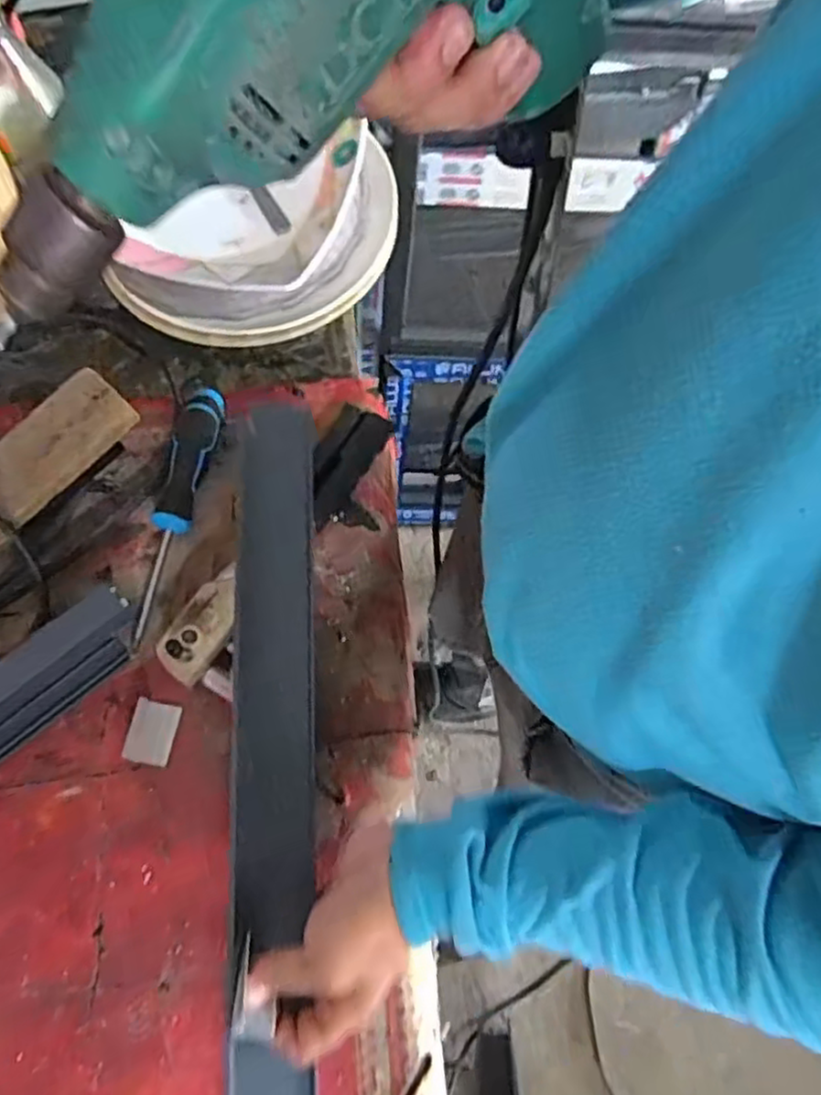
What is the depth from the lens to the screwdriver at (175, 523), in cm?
51.0
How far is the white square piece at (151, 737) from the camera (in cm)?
47.8
